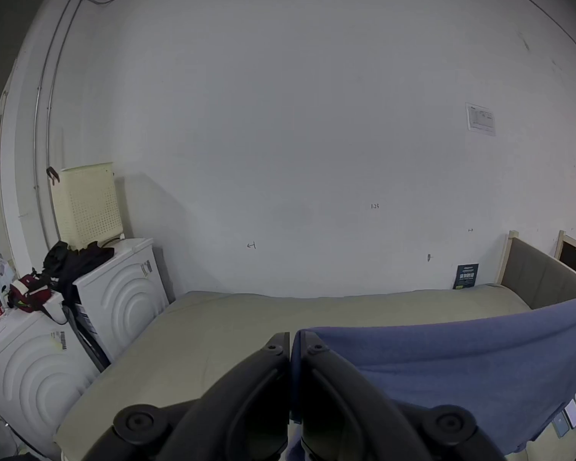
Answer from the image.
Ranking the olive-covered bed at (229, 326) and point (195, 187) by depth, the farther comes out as point (195, 187).
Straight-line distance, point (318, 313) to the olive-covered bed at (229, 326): 41.3cm.
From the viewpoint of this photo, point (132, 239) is 112.8cm away.
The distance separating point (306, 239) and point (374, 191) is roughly 42.0cm.
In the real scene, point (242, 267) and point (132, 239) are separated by 73.1cm, point to point.
